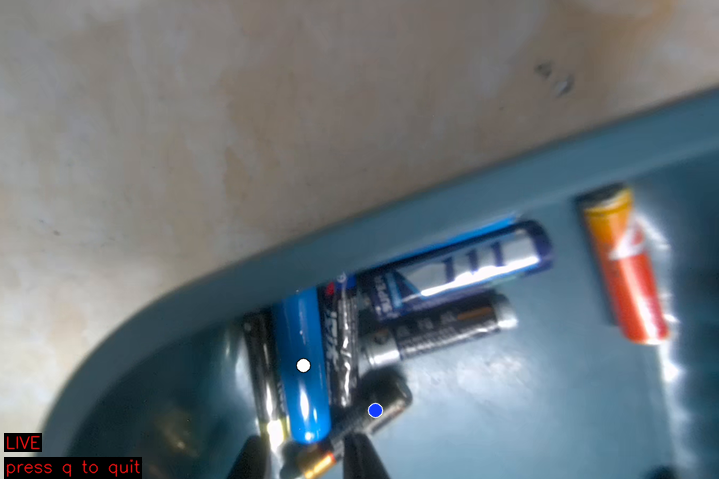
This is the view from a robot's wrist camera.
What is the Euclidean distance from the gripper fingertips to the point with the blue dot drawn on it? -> 1.0 in
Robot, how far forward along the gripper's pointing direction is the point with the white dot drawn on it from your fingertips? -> 0.6 in
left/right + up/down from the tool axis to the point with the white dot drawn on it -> 0.1 in to the left, 0.6 in up
